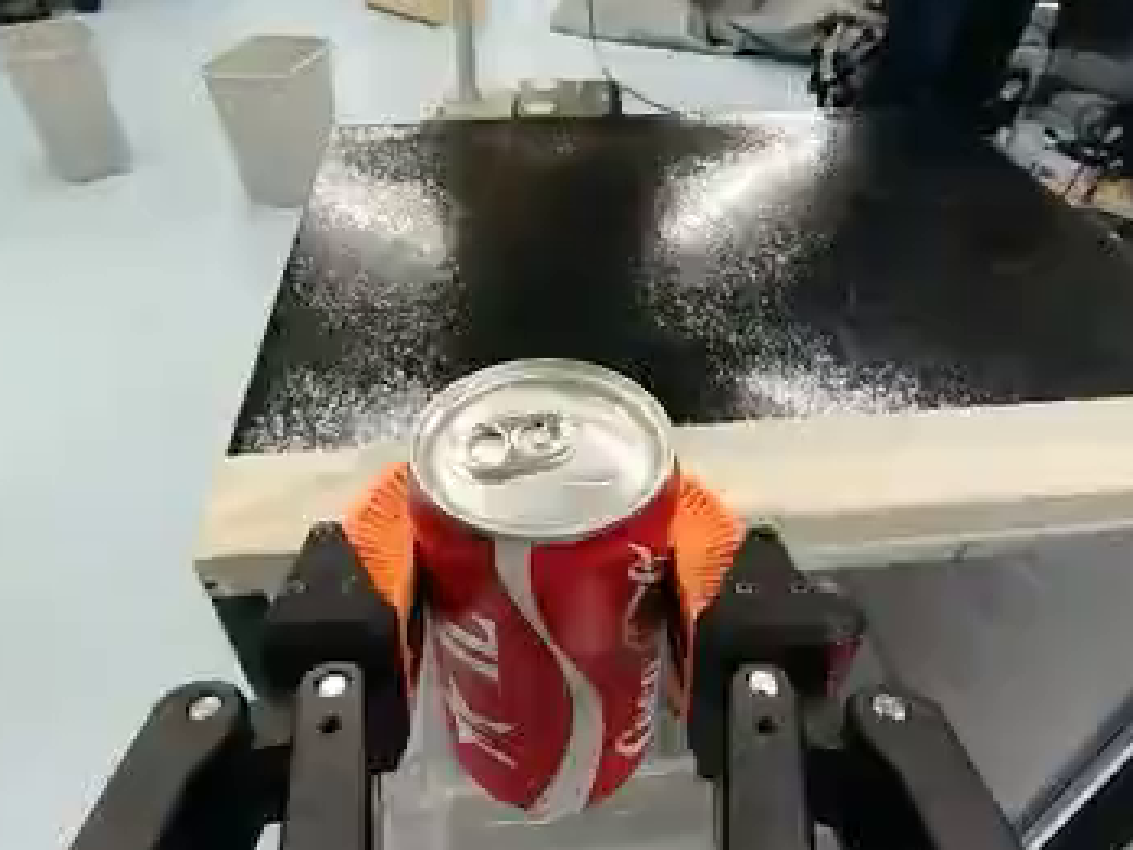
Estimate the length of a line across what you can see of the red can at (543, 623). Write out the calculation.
Physical size ≈ 12.0 cm
Endpoints: (543, 363), (543, 815)
Size in pixels = 815 - 363 = 452 px
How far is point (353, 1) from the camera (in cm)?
385.6
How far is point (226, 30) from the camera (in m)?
3.441
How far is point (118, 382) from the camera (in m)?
1.589
